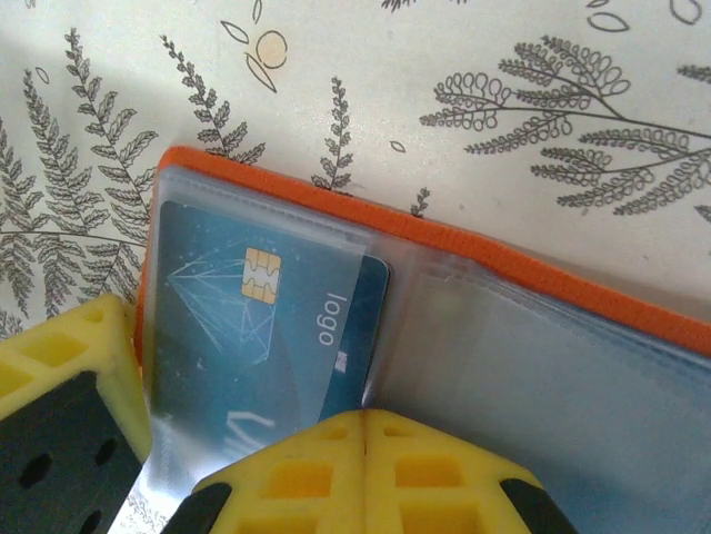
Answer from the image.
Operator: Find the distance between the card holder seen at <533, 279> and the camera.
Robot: It's about 0.079 meters away.
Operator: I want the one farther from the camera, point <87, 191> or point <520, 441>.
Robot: Point <87, 191>, it's more distant.
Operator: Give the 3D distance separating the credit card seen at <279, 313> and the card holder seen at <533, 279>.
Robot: Somewhere around 0.054 meters.
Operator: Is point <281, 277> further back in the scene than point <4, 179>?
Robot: No
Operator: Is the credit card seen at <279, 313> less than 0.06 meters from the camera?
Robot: No
